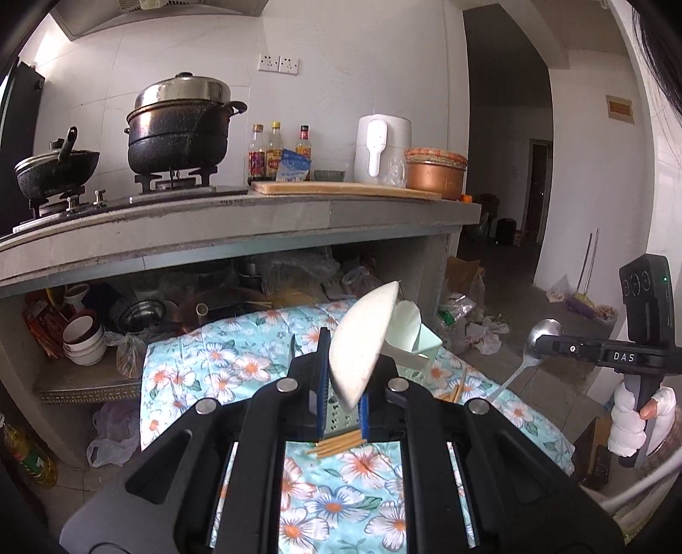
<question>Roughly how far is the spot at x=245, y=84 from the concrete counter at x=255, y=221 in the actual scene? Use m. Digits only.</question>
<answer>0.77</answer>
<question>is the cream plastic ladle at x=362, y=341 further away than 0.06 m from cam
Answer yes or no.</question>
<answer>Yes.</answer>
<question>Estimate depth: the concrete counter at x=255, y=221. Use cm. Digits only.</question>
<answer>46</answer>
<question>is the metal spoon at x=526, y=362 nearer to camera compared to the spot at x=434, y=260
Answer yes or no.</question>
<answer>Yes.</answer>
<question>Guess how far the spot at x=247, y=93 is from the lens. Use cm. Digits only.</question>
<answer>82</answer>
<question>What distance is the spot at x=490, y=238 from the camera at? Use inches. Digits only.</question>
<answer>168</answer>
